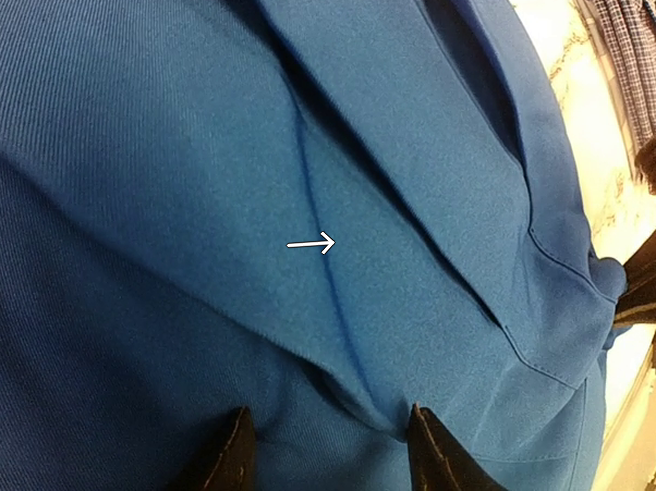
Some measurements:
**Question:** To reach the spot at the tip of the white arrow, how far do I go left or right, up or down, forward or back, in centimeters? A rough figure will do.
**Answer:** right 0cm, then up 4cm, then forward 3cm

